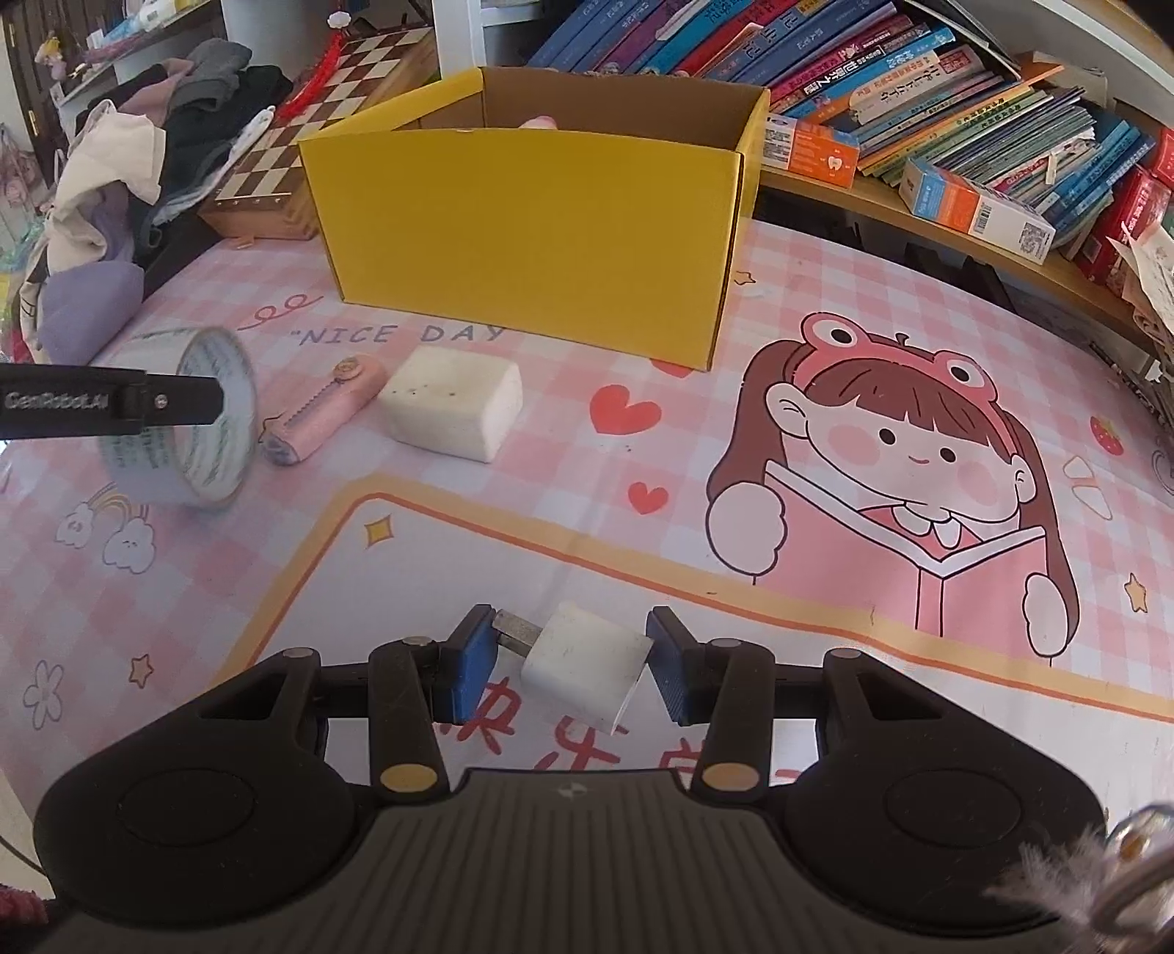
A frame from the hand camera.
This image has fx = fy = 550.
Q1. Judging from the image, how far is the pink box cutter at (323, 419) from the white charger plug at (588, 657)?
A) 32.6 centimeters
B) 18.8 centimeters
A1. B

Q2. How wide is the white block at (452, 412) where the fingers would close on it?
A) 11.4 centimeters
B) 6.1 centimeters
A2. B

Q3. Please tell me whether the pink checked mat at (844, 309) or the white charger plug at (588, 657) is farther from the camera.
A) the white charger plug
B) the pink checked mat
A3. B

